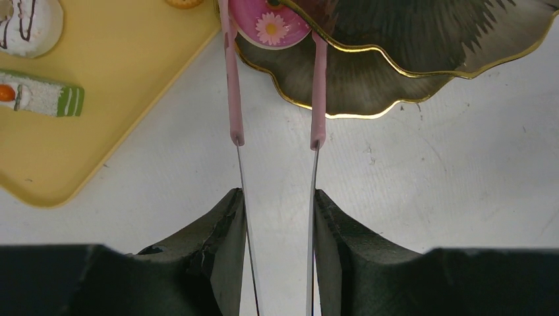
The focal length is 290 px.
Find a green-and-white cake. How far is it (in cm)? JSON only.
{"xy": [40, 99], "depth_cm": 23.0}
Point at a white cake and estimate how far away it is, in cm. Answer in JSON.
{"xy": [26, 22], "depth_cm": 22.2}
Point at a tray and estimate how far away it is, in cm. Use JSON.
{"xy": [119, 99], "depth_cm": 26.7}
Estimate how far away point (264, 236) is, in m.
0.308
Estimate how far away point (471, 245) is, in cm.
33.3
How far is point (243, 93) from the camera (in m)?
0.277
